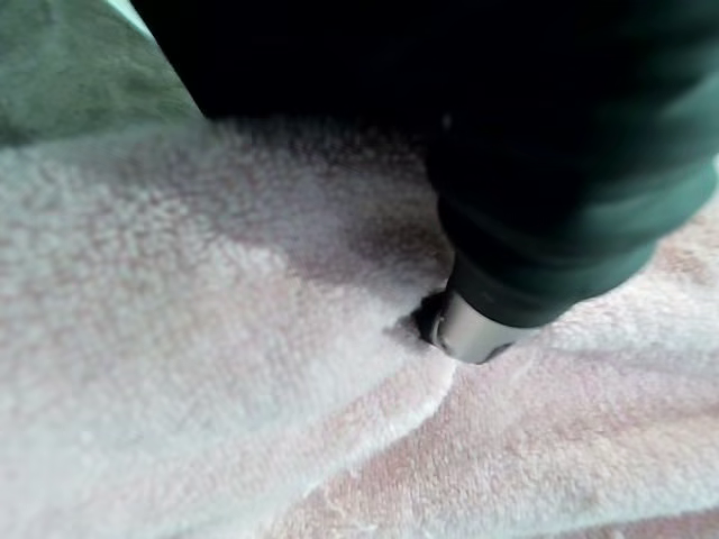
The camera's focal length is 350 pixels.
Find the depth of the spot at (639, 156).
Roughly 0.045 m.

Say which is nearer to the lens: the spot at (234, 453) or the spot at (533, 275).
The spot at (533, 275).

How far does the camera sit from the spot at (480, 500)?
Roughly 0.111 m.

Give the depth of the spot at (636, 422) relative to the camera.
Roughly 0.111 m.

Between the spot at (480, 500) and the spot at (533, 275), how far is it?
Roughly 0.082 m.

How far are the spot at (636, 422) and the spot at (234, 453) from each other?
Roughly 0.124 m.

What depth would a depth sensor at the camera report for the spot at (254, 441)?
Roughly 0.106 m.

